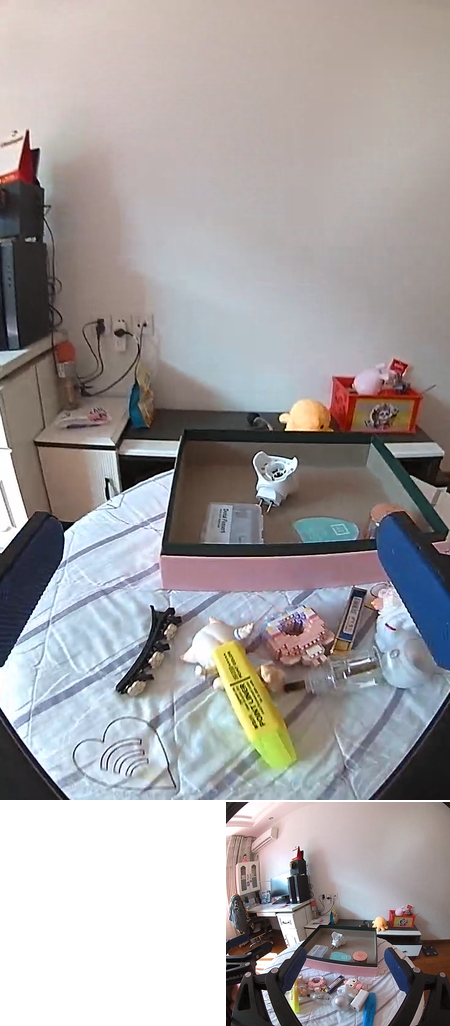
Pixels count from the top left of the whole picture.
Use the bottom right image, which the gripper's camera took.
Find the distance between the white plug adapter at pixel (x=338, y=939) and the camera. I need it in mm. 412 millimetres
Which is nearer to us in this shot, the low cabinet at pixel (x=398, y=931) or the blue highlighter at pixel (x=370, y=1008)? the blue highlighter
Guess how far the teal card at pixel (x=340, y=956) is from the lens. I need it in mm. 328 millimetres
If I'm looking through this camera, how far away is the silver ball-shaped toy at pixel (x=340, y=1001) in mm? 174 millimetres
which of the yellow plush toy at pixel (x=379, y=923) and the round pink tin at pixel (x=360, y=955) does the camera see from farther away the yellow plush toy
